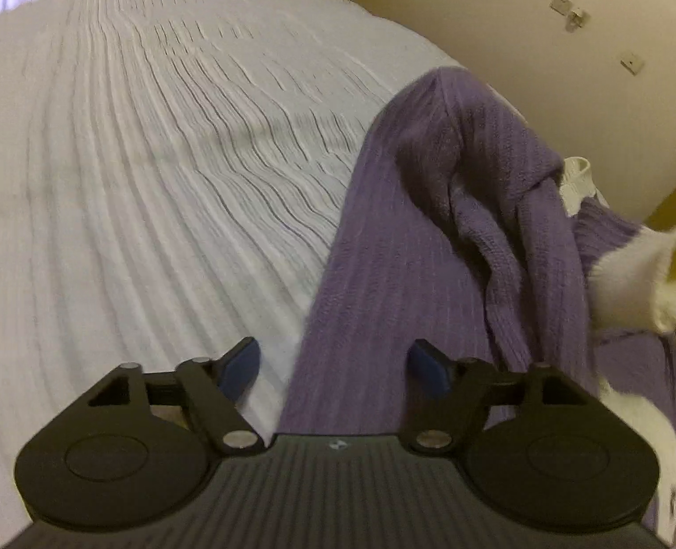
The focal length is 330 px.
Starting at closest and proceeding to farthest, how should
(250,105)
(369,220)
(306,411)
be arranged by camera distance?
(306,411)
(369,220)
(250,105)

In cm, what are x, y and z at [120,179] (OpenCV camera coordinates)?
(-12.5, -5.3, 15.1)

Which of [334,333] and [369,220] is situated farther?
[369,220]

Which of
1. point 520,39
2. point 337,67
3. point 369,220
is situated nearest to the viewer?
point 369,220

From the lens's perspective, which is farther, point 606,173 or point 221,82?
point 606,173

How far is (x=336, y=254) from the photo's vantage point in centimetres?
16.6

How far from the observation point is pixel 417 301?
16.2cm

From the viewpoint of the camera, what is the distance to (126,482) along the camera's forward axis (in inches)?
1.61

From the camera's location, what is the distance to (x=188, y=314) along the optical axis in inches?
5.06

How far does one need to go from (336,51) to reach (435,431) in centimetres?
46.1

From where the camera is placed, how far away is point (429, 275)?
17.4 centimetres

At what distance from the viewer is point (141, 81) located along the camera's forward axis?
0.209 meters

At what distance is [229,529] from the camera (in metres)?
0.037

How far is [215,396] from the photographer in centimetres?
7.7

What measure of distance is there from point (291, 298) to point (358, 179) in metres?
0.095

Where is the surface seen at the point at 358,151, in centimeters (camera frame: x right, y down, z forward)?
(1.6, -9.6, 24.2)

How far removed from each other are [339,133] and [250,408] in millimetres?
217

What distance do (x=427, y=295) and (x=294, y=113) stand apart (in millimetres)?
184

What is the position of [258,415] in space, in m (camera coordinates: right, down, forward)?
(-0.030, 0.054, 0.114)

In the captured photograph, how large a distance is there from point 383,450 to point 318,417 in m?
0.064

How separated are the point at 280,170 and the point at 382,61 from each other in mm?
340

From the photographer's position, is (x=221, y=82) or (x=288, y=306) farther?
(x=221, y=82)

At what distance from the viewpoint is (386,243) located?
17.7 cm
